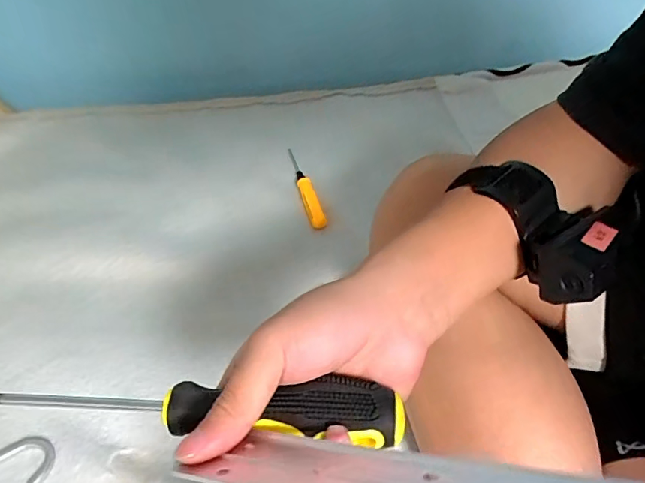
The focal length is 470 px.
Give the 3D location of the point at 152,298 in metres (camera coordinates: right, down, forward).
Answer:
(-0.160, 0.054, 0.438)

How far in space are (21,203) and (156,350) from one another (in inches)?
10.23

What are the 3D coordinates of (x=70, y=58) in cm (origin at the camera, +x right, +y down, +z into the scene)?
(-28.4, -20.6, 52.6)

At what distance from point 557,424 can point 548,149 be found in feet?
0.556

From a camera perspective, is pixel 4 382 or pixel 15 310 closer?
pixel 4 382

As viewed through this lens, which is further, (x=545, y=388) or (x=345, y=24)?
(x=345, y=24)

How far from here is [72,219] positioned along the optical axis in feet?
1.656

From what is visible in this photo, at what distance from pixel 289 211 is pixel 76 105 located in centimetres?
33.5

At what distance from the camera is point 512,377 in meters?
0.295

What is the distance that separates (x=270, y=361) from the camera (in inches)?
7.67

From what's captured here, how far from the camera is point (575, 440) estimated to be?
0.274m

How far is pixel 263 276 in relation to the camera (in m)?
0.451

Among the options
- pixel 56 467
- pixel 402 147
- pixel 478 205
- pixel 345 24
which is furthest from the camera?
pixel 402 147

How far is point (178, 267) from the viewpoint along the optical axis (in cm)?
45.4

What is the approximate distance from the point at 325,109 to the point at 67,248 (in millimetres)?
348

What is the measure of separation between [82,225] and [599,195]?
476 mm

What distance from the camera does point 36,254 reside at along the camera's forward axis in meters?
0.469

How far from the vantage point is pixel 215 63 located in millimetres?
530

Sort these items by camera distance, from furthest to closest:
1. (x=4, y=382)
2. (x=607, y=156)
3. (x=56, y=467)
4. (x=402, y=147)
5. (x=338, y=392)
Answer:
1. (x=402, y=147)
2. (x=4, y=382)
3. (x=56, y=467)
4. (x=607, y=156)
5. (x=338, y=392)

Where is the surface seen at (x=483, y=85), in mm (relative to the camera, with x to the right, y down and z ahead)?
(218, -212, 633)

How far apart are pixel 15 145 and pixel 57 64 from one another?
12.1 centimetres

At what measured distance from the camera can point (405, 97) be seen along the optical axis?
2.067 ft
